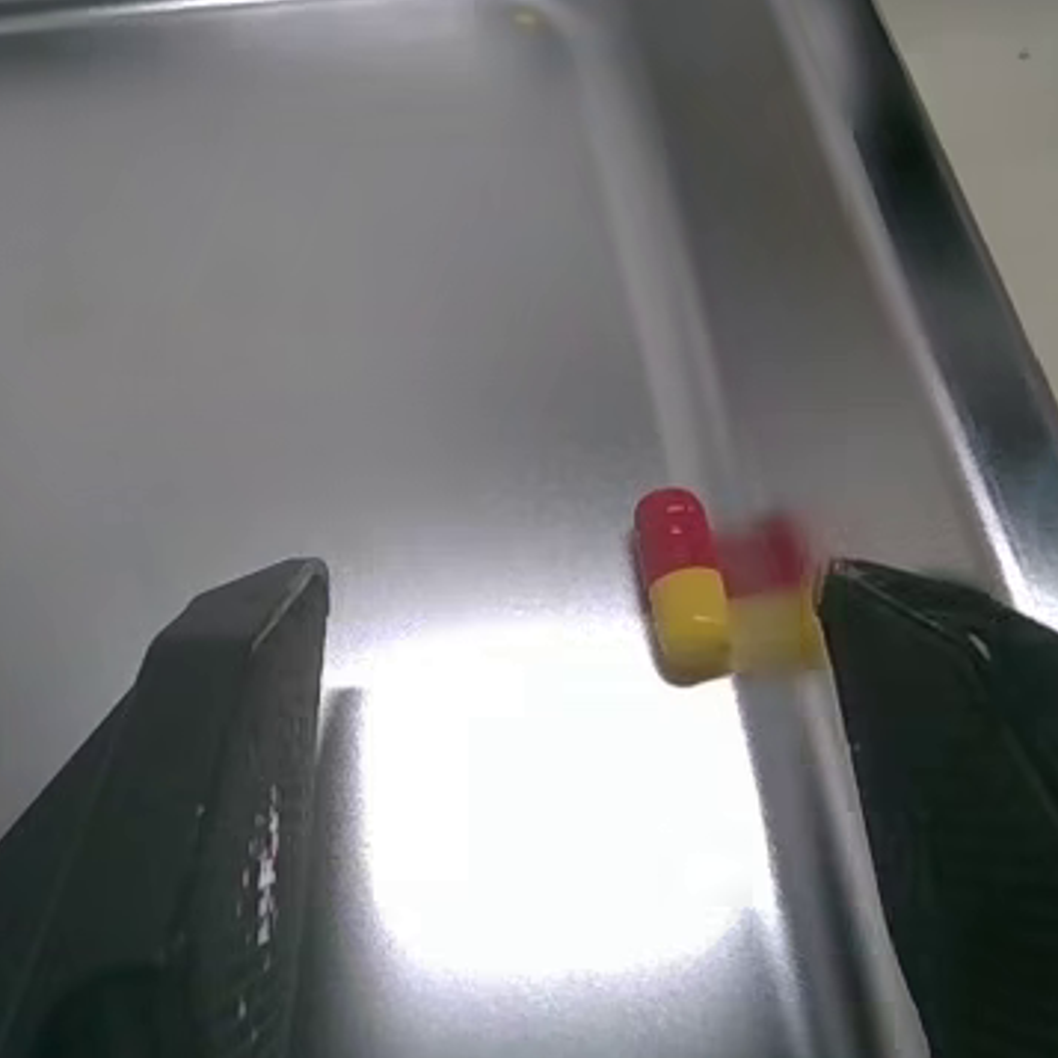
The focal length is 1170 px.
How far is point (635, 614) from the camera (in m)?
0.122
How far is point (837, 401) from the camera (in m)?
0.117
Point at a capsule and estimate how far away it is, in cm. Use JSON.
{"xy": [683, 576], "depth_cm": 11.7}
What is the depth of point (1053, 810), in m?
0.064
